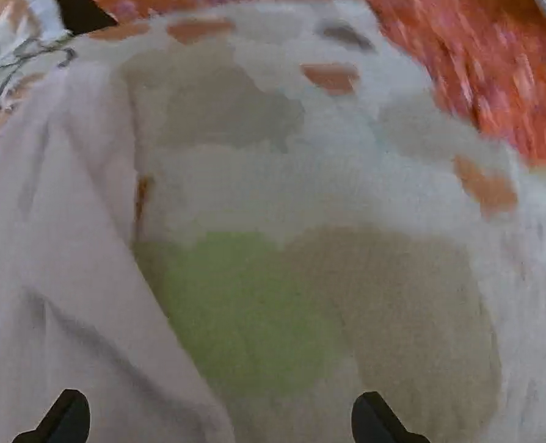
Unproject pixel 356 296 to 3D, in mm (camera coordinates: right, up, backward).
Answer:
(42, -36, -183)

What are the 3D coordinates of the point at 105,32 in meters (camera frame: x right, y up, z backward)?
(-0.210, 0.267, -0.427)

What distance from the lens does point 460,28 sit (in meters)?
0.39

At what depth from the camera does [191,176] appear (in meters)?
0.24

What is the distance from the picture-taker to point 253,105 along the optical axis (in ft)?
0.99

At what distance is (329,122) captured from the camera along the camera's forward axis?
29.1cm

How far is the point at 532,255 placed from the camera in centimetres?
20.9

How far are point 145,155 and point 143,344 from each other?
15.3 centimetres

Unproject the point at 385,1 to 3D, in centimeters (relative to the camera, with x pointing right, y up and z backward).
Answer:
(16.7, 32.0, -45.5)

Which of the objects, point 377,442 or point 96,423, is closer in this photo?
point 377,442

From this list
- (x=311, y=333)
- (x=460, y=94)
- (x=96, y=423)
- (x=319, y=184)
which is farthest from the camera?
(x=460, y=94)

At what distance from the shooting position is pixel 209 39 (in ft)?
1.26

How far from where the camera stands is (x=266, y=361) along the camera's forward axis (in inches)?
6.13

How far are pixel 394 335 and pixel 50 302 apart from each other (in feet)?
0.56

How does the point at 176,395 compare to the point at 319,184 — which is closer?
the point at 176,395

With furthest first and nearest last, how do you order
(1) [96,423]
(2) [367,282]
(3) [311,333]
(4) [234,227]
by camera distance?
1. (4) [234,227]
2. (2) [367,282]
3. (3) [311,333]
4. (1) [96,423]

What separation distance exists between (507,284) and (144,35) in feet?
1.47

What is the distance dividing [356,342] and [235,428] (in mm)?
68

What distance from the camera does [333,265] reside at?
196 mm

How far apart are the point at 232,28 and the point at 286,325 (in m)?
0.37

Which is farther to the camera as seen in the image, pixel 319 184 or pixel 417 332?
pixel 319 184

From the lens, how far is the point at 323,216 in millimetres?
222

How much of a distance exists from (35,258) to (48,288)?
0.03m
